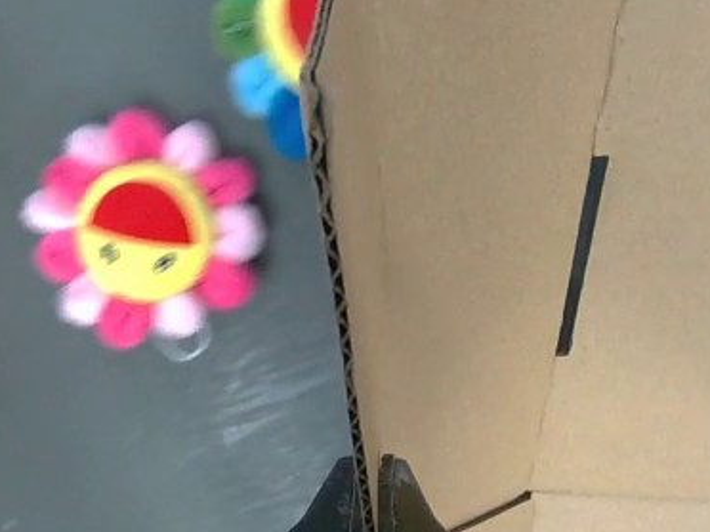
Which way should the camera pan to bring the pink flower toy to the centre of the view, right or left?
left
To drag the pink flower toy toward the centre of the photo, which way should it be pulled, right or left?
right
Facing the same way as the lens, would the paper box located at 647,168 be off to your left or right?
right
